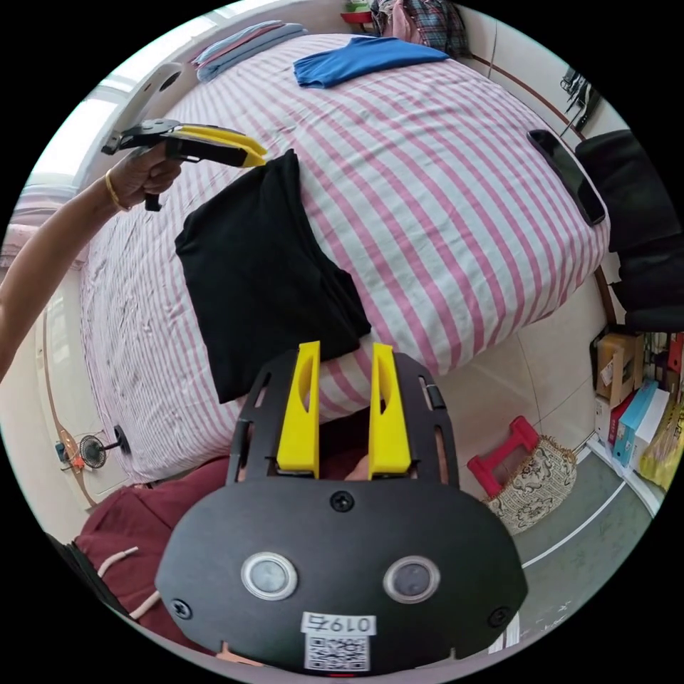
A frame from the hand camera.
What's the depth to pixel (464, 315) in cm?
about 20.3 cm
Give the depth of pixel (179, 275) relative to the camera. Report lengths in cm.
about 31.9 cm
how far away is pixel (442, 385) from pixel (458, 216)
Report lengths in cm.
about 77.1 cm
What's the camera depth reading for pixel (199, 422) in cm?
about 34.2 cm
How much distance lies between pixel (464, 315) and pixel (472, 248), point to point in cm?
about 8.0 cm
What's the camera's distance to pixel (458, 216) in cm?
about 18.5 cm
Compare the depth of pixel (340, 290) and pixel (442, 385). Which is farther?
pixel (442, 385)
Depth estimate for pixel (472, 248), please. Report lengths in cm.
about 18.7 cm
